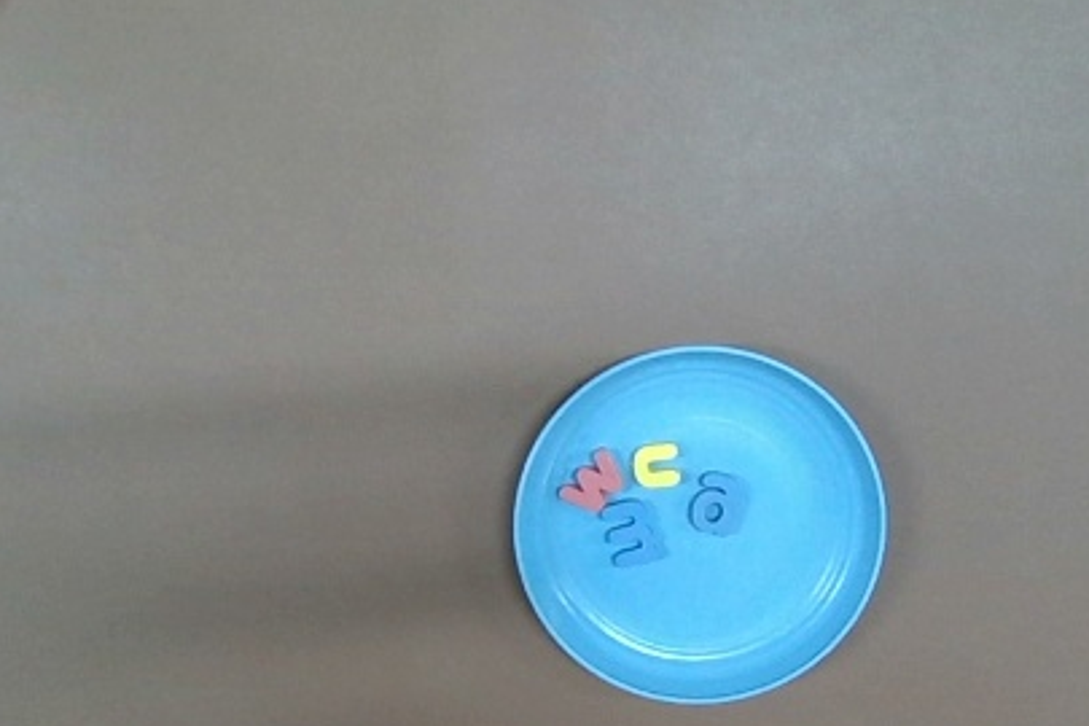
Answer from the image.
Q1. width of the blue plate at column 697, row 498?
A1. 0.197 metres

